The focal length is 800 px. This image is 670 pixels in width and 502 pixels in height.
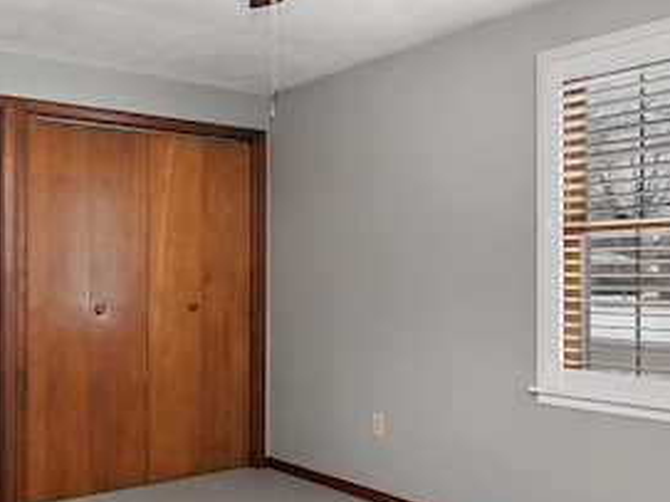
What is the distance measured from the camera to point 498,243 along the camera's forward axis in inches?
158

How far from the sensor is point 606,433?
3.61 meters

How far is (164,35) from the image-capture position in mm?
3949

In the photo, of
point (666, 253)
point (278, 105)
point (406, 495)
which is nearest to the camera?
point (666, 253)

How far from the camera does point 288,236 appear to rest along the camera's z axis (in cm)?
507

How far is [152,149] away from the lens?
4.65 metres

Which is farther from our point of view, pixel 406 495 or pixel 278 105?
pixel 278 105

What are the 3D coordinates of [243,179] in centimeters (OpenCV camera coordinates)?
(-60, -45, 513)

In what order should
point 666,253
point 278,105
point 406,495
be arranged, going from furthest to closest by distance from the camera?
point 278,105, point 406,495, point 666,253

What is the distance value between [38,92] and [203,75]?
103 cm

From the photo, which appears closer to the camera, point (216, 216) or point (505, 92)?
point (505, 92)

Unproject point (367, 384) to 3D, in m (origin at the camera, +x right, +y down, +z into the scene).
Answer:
(0.16, 0.75, 4.57)

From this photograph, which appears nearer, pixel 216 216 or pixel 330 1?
pixel 330 1

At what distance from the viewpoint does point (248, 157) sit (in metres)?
5.18

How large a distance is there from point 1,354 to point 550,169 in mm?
2753

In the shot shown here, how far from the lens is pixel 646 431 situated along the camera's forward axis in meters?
3.49

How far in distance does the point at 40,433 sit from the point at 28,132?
163cm

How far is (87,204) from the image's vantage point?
4.32 metres

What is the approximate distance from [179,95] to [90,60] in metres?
0.66

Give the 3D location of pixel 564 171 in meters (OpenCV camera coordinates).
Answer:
(0.95, -0.33, 3.80)

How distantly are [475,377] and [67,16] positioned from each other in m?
2.57

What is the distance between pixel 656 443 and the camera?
346 cm

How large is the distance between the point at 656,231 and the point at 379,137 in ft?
5.06
